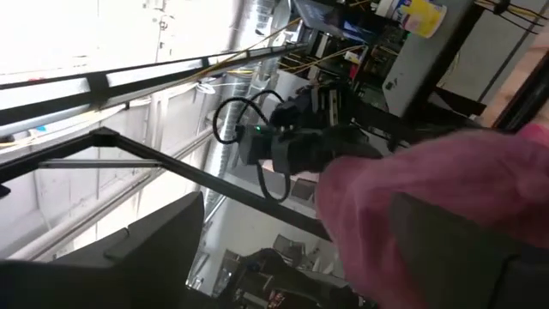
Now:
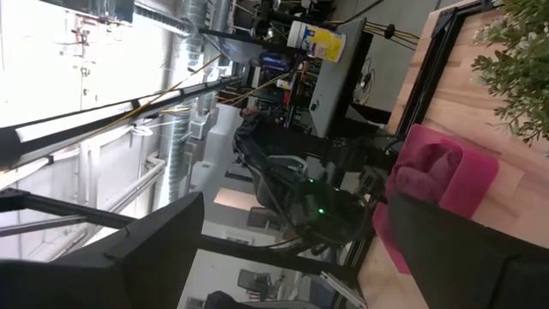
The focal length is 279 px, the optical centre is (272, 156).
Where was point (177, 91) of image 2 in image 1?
[244, 53]
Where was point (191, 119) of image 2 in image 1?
[252, 83]
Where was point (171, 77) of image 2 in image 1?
[238, 38]
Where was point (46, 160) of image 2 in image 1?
[124, 105]
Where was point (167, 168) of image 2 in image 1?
[224, 128]
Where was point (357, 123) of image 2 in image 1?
[440, 109]
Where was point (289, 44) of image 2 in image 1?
[379, 12]
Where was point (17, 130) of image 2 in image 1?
[107, 76]
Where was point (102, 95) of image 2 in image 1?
[176, 50]
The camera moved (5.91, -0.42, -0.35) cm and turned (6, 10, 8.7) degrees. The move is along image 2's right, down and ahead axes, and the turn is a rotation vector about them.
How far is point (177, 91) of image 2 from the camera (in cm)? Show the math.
Same point in image 1: (244, 53)
Lens distortion: small
With the camera's turn undone = (244, 53) rotated by (-6, -10, -8.7) degrees = (182, 91)
Disparity in x = 182 - 177 = 5 px, too small to triangulate
Estimated depth ≈ 346.4 cm
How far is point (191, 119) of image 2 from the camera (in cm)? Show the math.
Same point in image 1: (252, 83)
Lens distortion: small
With the camera's turn undone = (252, 83) rotated by (-6, -10, -8.7) degrees = (194, 119)
Disparity in x = 194 - 191 = 3 px, too small to triangulate
Estimated depth ≈ 526.5 cm
